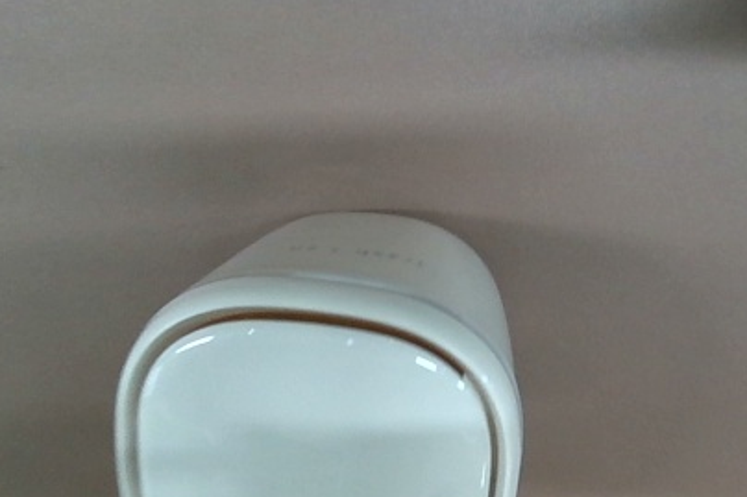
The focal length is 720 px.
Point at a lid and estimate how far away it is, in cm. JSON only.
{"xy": [304, 451], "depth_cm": 22.6}
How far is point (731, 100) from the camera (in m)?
0.31
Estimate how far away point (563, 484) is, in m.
0.39
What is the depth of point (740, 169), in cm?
32.3
